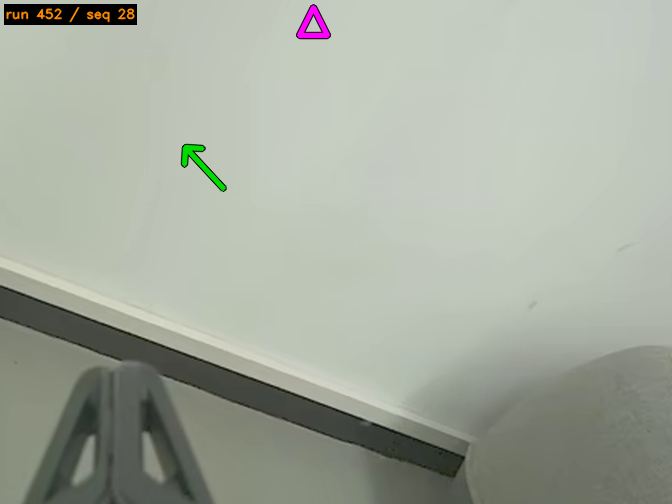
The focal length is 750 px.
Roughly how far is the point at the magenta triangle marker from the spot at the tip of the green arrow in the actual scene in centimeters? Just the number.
13.9
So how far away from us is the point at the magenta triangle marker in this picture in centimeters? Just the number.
59.7
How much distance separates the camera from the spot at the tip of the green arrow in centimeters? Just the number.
62.8
